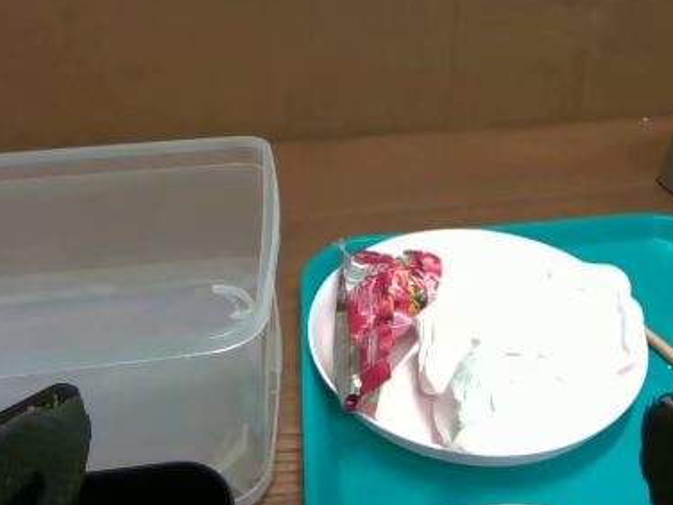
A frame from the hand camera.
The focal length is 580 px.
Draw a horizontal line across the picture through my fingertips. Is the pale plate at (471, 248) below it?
no

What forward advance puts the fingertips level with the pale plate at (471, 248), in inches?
~10.9 inches

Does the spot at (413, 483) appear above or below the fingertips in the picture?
below

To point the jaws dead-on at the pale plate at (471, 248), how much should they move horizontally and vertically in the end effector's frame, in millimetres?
right 70 millimetres and down 125 millimetres

